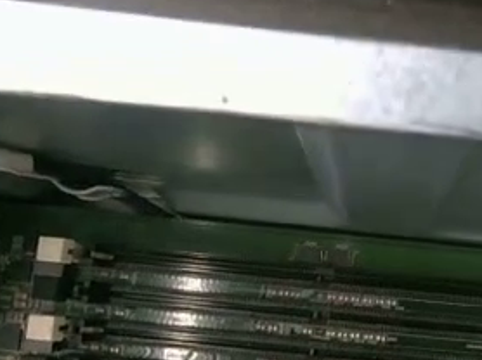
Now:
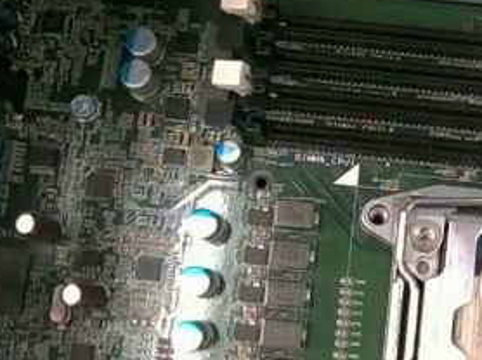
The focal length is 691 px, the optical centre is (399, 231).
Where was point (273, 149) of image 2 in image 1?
out of view
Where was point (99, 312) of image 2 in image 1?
out of view
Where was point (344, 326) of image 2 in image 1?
out of view
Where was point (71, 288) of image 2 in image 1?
out of view
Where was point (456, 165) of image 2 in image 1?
out of view
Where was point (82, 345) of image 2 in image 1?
out of view
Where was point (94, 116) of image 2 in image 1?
out of view
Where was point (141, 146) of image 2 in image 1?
out of view
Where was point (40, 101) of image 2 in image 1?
out of view
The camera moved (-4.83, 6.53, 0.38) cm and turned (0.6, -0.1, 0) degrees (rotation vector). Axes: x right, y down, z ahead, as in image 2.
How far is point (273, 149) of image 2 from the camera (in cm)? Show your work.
In image 1: out of view, so can't triangulate
Depth ≈ 18.6 cm
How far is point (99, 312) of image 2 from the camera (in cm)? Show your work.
In image 1: out of view, so can't triangulate
Depth ≈ 17.9 cm
